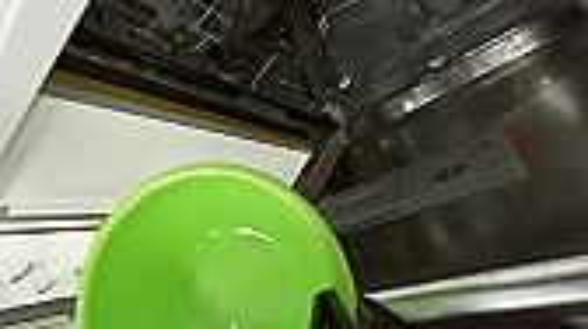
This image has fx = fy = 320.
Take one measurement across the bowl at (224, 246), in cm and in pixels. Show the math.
Physical span ≈ 11.4 cm
Endpoints: (92, 246), (341, 246)
Apparent span = 341 − 92 = 249 px
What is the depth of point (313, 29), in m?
0.80
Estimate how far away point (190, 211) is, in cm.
16.1
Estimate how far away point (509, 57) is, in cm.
57.3
